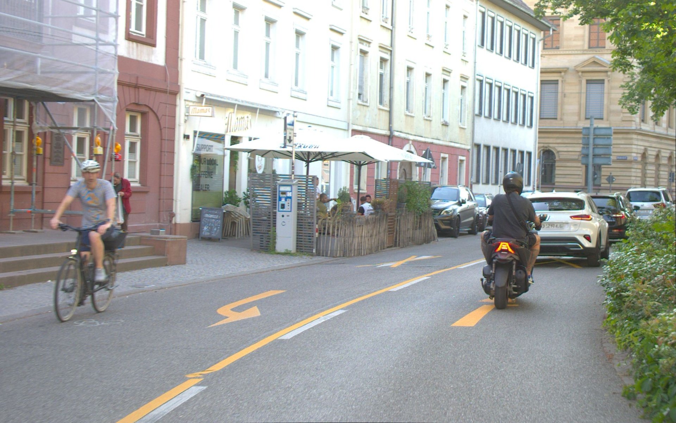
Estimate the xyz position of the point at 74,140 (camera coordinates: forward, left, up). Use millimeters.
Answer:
(23424, 5075, 1287)

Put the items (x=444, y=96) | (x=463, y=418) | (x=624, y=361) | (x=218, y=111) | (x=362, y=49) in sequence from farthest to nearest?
(x=444, y=96), (x=362, y=49), (x=218, y=111), (x=624, y=361), (x=463, y=418)

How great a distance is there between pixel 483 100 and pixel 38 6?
43.3 meters

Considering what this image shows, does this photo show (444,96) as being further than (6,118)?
Yes

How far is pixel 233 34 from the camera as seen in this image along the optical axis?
3180 centimetres

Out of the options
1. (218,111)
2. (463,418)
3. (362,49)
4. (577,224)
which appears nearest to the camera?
(463,418)

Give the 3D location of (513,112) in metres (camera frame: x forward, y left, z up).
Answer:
(65.49, -9.63, 5.09)

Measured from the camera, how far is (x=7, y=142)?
2094 cm

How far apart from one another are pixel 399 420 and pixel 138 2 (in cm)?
1987

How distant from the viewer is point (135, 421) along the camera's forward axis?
7.91m

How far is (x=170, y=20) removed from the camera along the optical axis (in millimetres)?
28074

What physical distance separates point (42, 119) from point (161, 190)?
5663 millimetres

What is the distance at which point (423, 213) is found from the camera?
112 ft

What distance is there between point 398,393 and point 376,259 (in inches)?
698

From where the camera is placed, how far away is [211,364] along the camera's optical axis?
34.5 ft

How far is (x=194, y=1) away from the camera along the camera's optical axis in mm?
29202

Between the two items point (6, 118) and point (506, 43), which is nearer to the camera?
point (6, 118)

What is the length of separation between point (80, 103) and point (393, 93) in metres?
27.8

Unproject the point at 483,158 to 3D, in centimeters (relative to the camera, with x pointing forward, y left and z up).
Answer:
(6052, -743, 244)

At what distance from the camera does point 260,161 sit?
34122mm

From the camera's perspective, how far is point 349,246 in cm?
2766

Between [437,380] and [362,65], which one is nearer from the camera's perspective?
[437,380]

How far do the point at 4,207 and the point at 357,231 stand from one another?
9432 millimetres
